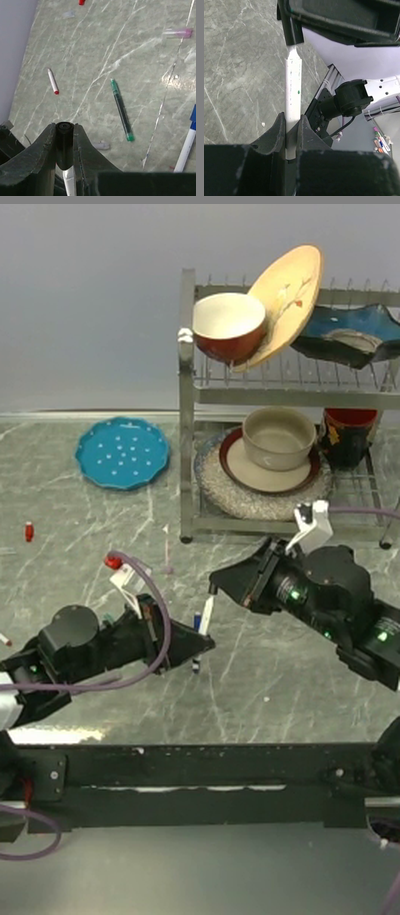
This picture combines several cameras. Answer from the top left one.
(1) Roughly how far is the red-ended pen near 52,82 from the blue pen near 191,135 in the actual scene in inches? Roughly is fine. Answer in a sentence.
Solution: They're about 14 inches apart.
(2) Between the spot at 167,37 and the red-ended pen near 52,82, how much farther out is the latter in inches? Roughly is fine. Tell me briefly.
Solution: About 8 inches.
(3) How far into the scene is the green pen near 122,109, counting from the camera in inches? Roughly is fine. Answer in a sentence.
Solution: I'd say 16 inches.
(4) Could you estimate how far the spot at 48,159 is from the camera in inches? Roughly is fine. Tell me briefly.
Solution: 4 inches or so.
